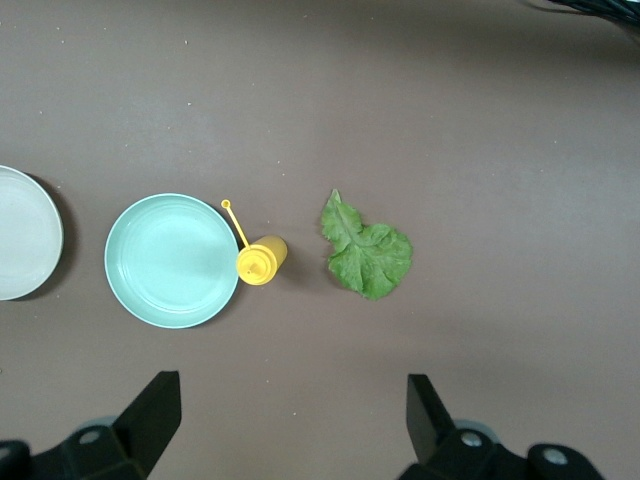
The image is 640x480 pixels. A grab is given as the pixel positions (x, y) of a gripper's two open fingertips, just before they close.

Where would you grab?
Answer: [[253, 222], [262, 293]]

